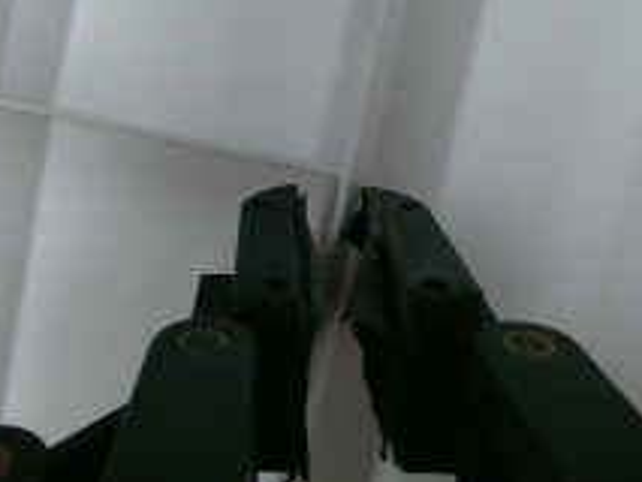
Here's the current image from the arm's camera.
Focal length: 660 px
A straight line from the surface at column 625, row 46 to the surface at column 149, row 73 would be 9 cm long.
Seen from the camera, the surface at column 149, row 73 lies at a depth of 12 cm.
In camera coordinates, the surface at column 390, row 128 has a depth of 12 cm.
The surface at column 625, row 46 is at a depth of 11 cm.
